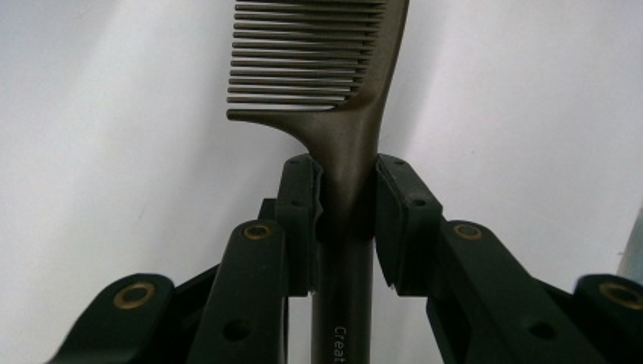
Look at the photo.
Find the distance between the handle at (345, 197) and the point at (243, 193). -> 6.1 cm
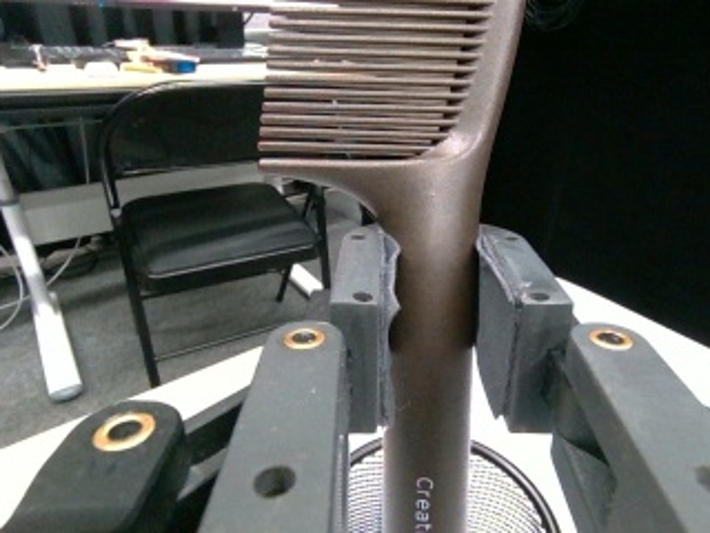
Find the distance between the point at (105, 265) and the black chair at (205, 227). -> 89.9 cm
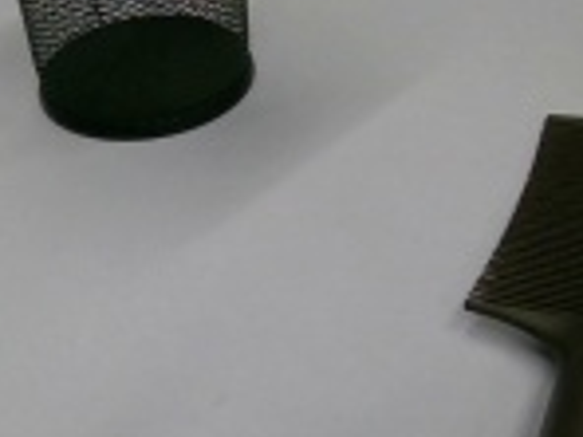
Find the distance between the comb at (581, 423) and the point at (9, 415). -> 13.4 cm
